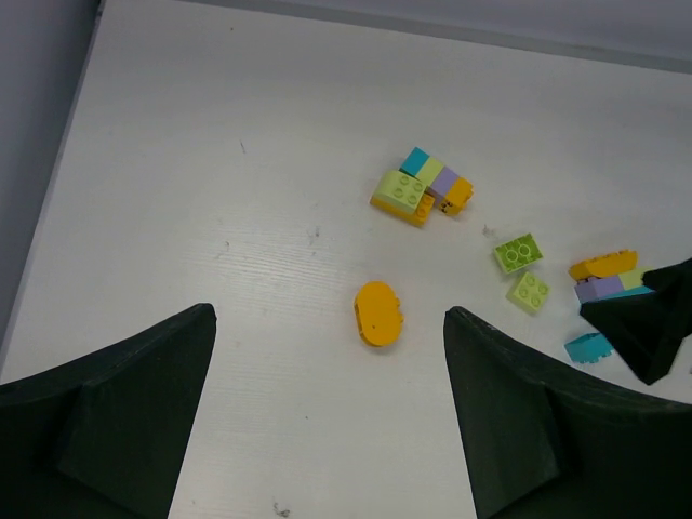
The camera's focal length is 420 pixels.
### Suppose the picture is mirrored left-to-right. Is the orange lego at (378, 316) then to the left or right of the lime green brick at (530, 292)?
right

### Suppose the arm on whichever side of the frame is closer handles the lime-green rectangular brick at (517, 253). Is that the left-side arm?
no

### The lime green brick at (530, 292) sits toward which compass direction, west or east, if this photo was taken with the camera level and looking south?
west

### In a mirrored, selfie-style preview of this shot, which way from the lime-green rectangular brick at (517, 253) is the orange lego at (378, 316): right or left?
right

